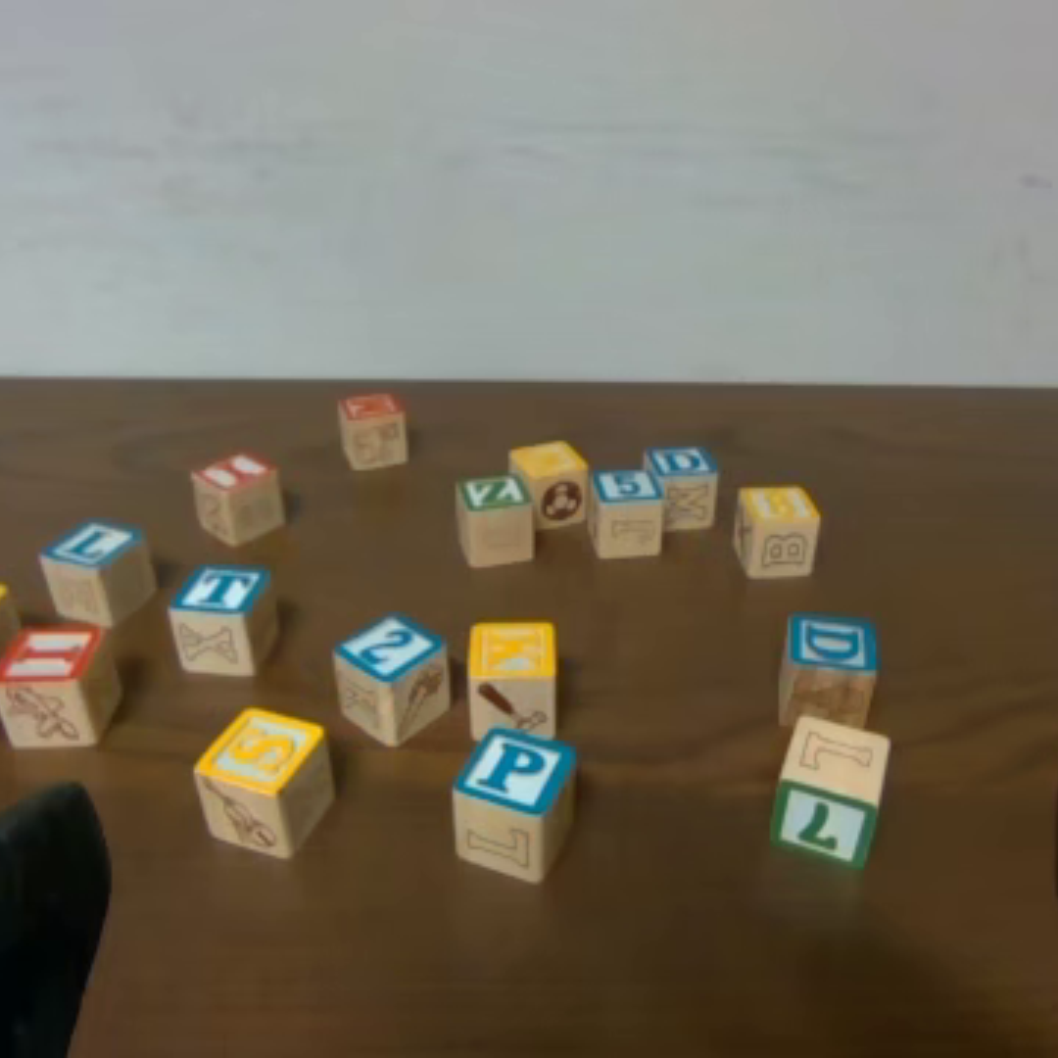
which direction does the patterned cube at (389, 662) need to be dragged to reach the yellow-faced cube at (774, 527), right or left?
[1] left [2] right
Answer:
[2] right
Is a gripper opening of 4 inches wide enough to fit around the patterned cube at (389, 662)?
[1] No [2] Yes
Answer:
[2] Yes
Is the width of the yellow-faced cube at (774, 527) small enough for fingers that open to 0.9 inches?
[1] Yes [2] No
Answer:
[2] No
